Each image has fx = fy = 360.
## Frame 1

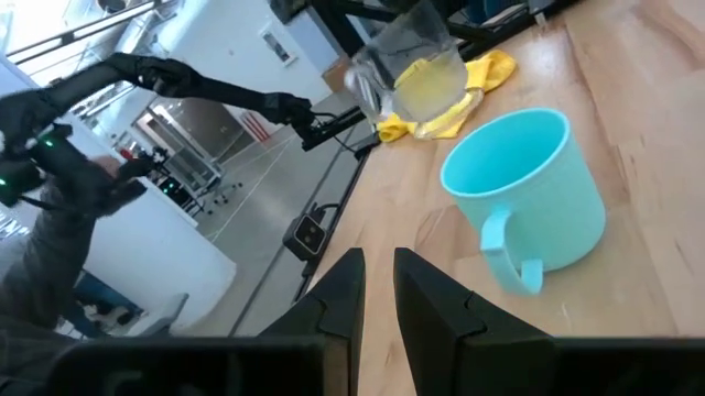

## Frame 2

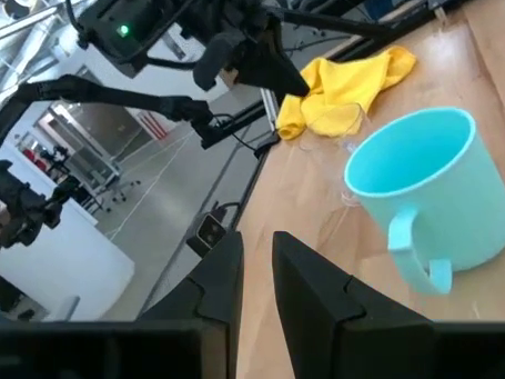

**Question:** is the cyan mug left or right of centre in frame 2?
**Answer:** Right

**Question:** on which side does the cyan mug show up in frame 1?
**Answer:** Right

